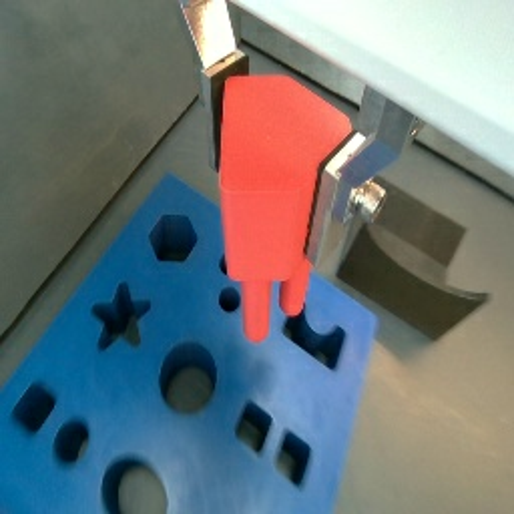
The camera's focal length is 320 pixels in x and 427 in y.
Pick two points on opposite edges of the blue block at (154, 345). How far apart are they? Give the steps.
Real size ≈ 26.5 cm
Edge pixels: (37, 345), (370, 345)
Size in pixels = 370 − 37 = 333 px
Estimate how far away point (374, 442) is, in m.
0.287
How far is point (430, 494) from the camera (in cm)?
27.4
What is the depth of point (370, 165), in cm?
10.4
